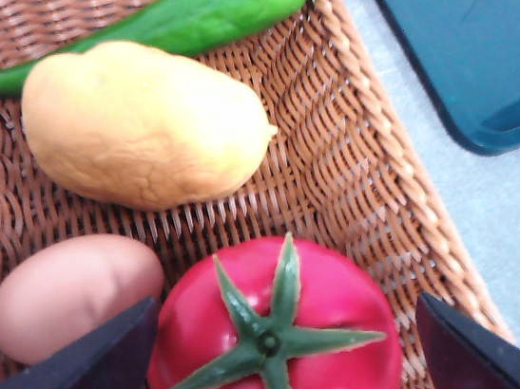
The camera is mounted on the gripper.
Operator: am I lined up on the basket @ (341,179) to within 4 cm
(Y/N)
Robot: Y
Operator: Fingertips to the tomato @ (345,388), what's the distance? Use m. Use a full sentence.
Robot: The gap from the gripper tips to the tomato @ (345,388) is around 0.028 m.
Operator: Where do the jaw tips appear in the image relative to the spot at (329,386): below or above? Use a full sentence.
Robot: The jaw tips appear above the spot at (329,386) in the image.
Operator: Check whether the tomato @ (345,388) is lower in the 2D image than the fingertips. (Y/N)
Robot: Y.
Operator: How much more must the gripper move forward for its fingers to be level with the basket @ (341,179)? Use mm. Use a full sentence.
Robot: In the pointing direction, the distance still to close between the jaws and the basket @ (341,179) is 85 mm.
